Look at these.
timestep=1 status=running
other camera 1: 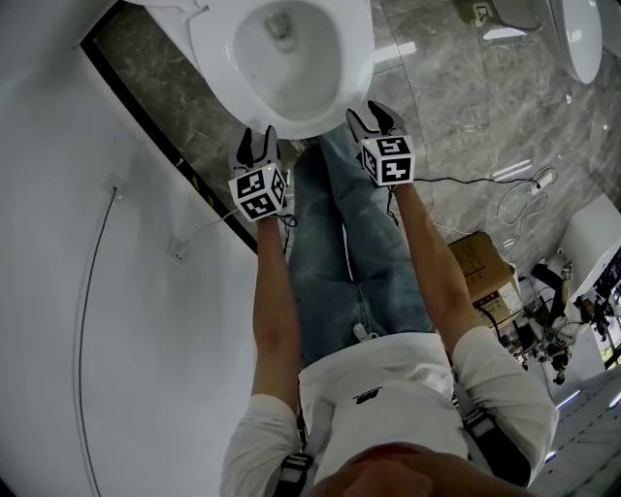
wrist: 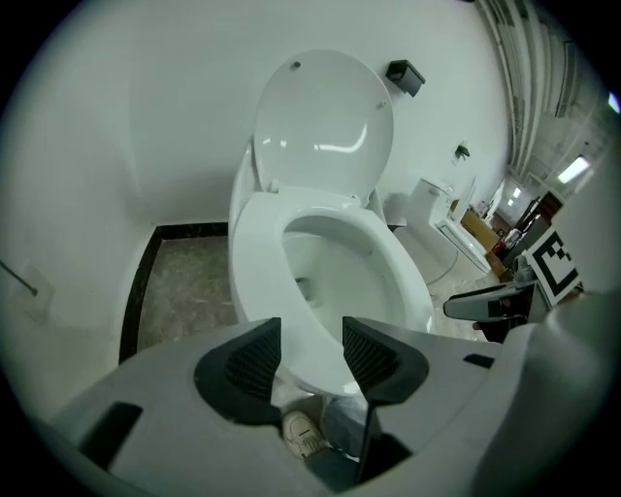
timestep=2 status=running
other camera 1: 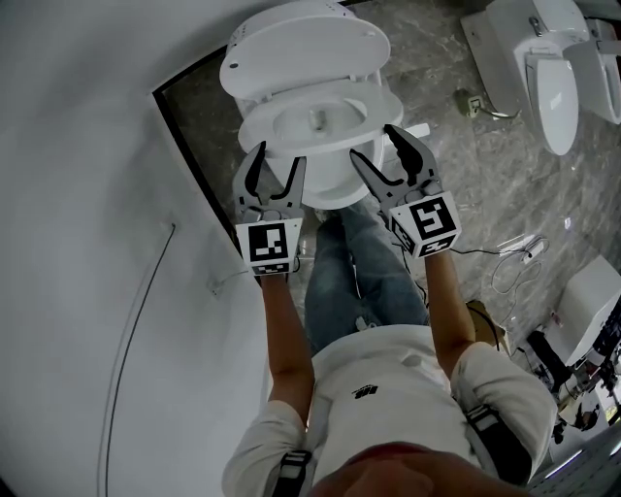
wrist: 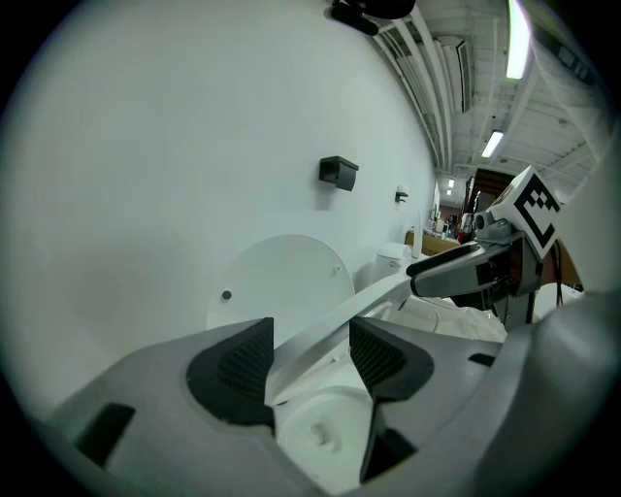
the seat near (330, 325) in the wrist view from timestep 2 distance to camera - 0.086 meters
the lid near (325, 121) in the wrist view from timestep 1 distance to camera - 0.293 meters
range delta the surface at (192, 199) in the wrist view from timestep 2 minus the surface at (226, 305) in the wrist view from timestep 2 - 0.123 meters
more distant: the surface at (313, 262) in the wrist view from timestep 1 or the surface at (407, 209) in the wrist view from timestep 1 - the surface at (407, 209) in the wrist view from timestep 1
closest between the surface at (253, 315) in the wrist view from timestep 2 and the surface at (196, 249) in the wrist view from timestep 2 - the surface at (253, 315) in the wrist view from timestep 2
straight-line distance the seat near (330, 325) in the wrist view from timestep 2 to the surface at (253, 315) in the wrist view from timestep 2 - 0.216 meters
